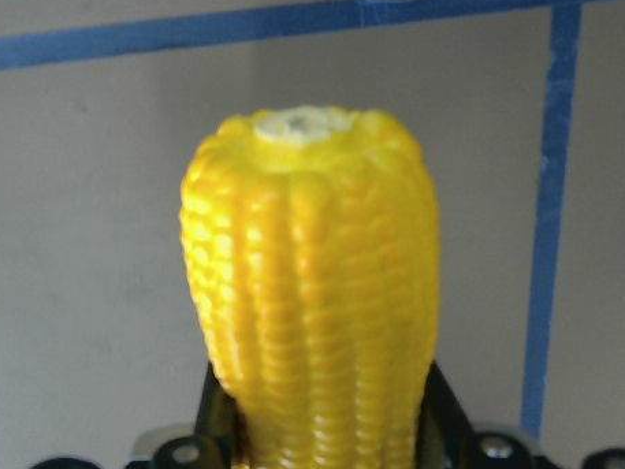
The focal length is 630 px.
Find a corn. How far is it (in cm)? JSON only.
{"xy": [311, 241], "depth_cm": 11.2}
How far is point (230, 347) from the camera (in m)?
0.13
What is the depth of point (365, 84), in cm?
20.4
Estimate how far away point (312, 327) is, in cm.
12.0
